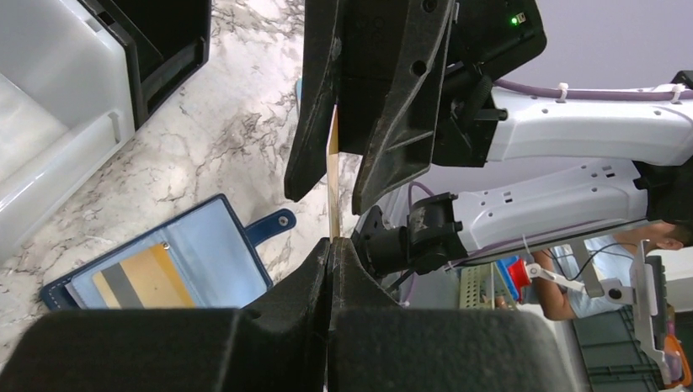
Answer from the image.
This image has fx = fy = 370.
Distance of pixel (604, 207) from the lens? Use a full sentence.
Pixel (604, 207) lies at roughly 0.379 metres from the camera.

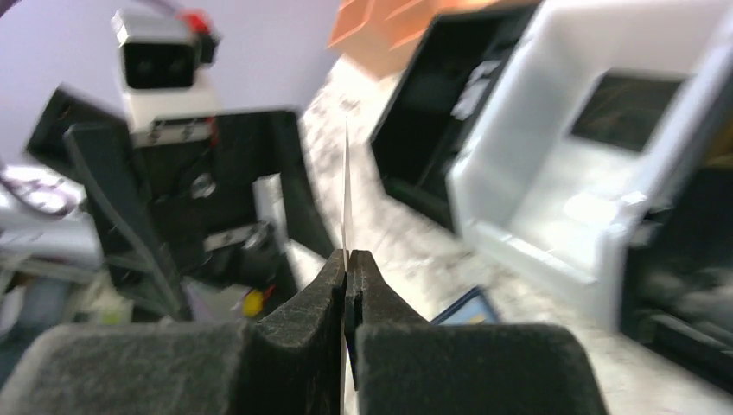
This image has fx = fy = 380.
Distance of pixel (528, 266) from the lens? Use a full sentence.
Pixel (528, 266) lies at roughly 0.244 metres from the camera.

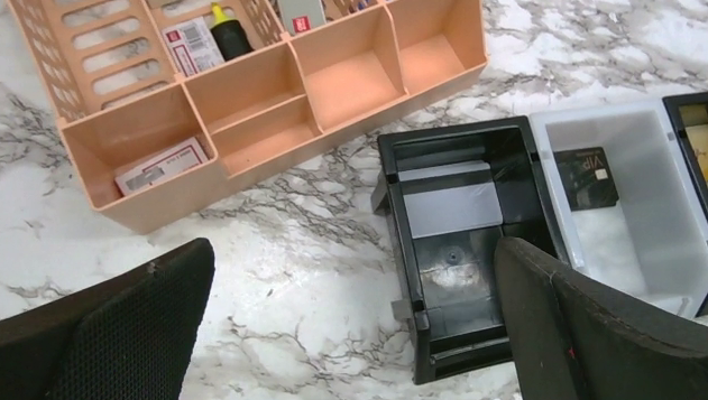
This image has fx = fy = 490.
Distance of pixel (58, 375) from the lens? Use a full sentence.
Pixel (58, 375) lies at roughly 0.078 metres from the camera.

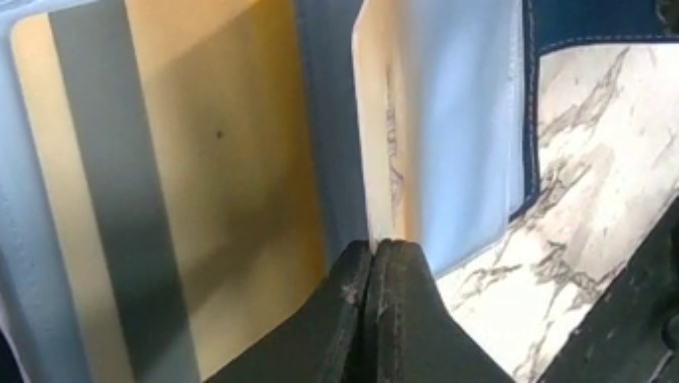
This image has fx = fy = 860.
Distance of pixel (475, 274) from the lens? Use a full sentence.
Pixel (475, 274) lies at roughly 0.240 metres from the camera.

